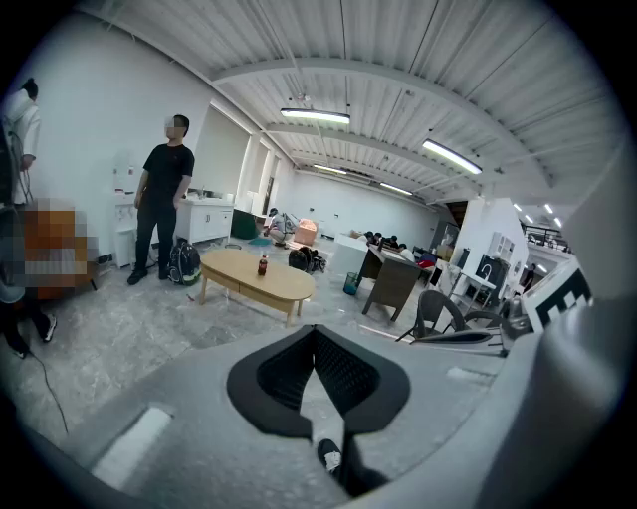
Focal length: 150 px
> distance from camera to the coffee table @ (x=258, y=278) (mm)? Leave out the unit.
1049
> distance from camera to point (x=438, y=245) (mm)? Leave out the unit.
4165
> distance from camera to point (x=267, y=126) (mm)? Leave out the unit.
3079
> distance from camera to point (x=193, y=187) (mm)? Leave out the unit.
2224
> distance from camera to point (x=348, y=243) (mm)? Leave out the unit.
3020
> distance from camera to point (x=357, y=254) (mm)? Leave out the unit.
2732
